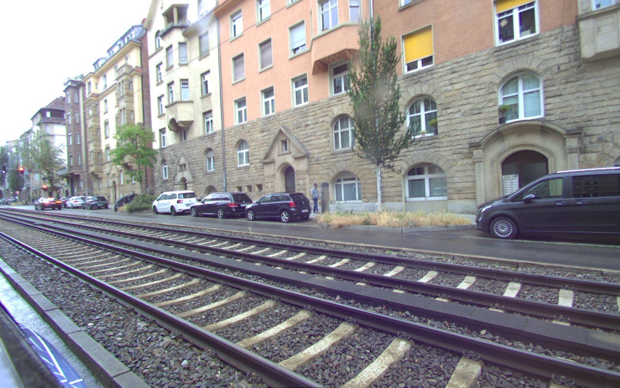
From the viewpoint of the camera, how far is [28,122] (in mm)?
75744

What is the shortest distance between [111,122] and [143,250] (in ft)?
135

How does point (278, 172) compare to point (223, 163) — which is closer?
point (278, 172)

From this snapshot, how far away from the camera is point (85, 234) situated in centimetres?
1280

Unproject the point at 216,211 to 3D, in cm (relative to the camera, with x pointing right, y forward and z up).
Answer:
(-519, 1892, -106)

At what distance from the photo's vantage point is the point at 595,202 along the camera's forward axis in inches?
316

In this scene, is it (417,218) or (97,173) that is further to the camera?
(97,173)

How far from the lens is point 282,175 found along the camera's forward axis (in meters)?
22.5

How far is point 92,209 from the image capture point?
113 feet

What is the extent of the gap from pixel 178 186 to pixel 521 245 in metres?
28.6

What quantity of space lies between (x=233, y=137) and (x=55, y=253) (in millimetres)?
16959

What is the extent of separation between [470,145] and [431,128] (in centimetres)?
260

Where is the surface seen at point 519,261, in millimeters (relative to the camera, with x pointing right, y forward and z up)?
(5999, 9042, -1861)

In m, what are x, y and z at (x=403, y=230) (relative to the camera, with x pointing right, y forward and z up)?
(3.45, 11.33, -1.27)

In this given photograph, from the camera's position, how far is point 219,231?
12020mm

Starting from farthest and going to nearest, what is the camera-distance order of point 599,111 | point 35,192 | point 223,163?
1. point 35,192
2. point 223,163
3. point 599,111

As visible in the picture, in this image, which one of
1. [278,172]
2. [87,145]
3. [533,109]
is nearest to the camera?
[533,109]

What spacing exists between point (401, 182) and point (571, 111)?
712 cm

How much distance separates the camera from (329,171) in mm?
19247

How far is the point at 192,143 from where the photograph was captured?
29367 millimetres

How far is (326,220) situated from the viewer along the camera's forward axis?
45.1ft

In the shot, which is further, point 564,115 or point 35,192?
point 35,192

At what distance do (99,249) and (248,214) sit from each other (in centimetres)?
816
